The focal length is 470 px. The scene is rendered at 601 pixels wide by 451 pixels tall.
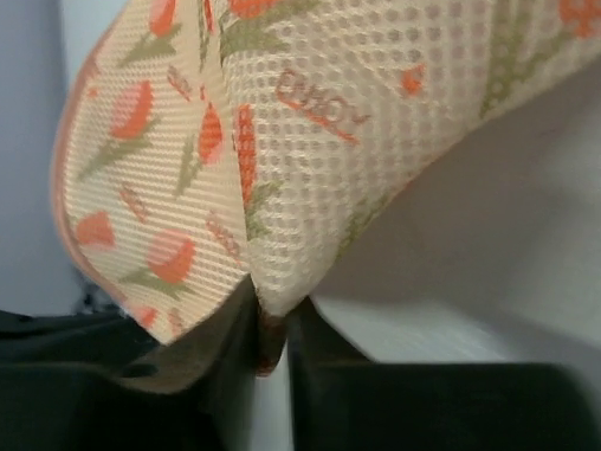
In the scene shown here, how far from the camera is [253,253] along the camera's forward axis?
0.395ft

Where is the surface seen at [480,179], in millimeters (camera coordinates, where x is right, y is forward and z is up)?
(52, 136, 13)

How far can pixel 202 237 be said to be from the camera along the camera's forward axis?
0.17 m

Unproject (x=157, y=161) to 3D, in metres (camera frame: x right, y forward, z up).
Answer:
(-0.057, 0.185, 0.026)

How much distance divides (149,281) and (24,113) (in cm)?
53.8

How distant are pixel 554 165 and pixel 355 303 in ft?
0.31

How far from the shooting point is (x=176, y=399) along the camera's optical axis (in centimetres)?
6.0

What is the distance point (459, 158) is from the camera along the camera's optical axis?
0.463 ft

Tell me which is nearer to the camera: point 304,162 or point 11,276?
point 304,162

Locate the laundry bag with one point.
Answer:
[375,87]

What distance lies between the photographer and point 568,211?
0.12 m

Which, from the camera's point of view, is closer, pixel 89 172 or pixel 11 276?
pixel 89 172

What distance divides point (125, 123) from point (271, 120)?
0.11 m

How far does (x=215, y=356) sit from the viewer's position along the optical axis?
84 mm

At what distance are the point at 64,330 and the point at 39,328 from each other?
0.02 meters

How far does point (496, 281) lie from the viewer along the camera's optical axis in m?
0.14

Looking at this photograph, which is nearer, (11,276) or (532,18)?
(532,18)

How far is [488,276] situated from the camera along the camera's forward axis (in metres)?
0.14
